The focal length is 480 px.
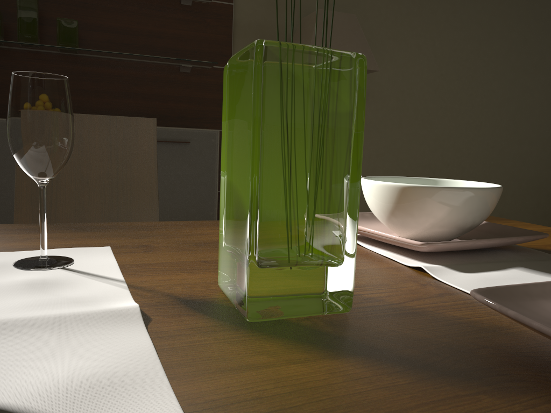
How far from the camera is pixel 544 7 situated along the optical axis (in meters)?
4.04

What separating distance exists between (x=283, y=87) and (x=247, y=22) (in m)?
2.98

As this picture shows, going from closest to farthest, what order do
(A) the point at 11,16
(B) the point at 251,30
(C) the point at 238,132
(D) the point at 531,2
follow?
(C) the point at 238,132 < (A) the point at 11,16 < (B) the point at 251,30 < (D) the point at 531,2

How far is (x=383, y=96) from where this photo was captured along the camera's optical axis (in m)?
3.60

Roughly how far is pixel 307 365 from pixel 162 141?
8.05 feet

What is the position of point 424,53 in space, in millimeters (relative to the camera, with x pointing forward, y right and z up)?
(3678, 1151, 1180)

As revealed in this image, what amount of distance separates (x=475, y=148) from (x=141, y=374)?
4093 millimetres

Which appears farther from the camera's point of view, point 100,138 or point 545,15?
point 545,15

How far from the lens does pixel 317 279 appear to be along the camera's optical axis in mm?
450

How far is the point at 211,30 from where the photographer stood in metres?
3.05

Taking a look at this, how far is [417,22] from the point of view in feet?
11.9

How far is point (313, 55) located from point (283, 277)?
0.66 ft

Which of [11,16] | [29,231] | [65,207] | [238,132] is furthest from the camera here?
[11,16]

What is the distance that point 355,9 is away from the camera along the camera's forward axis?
3.43 m

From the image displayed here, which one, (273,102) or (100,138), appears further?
(100,138)

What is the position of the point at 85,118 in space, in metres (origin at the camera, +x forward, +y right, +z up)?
(1.28, -0.51, 0.24)

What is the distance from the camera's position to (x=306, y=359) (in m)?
0.37

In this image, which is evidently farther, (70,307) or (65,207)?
(65,207)

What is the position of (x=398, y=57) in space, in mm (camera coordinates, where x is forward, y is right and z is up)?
(3606, 933, 1124)

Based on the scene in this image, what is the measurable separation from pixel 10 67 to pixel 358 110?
282 cm

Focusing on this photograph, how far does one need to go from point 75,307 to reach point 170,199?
7.74 ft

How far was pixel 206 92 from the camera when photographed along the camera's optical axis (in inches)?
122

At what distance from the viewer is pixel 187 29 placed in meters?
3.00
